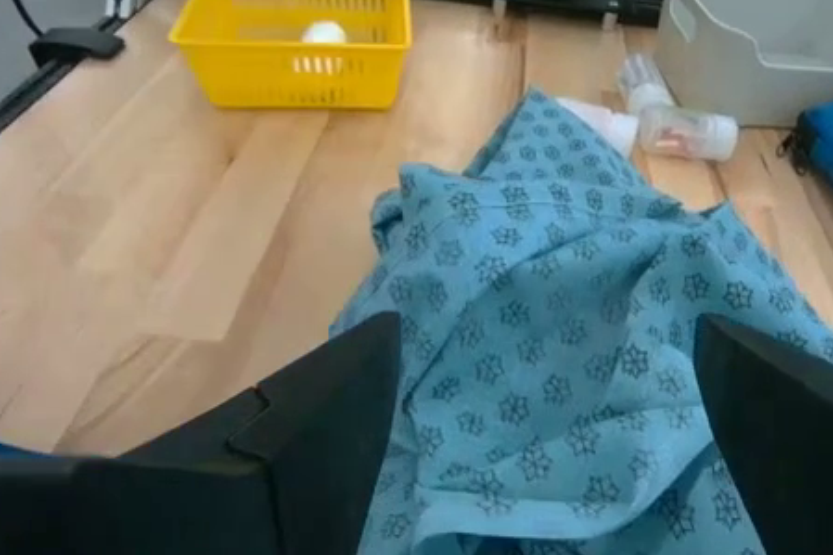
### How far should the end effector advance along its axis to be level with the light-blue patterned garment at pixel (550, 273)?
Looks like 0.073 meters.

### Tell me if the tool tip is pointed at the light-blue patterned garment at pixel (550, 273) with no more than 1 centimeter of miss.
no

